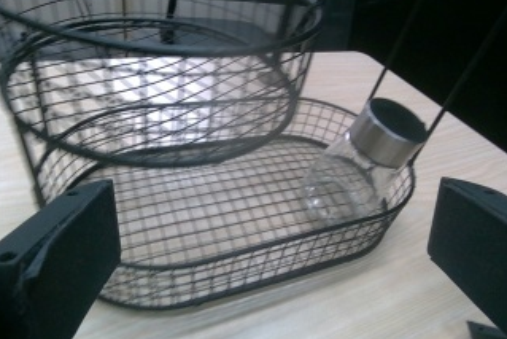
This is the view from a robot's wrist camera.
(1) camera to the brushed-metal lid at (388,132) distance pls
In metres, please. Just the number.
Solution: 0.239
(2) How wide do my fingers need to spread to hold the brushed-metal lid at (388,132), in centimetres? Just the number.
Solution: 4.7
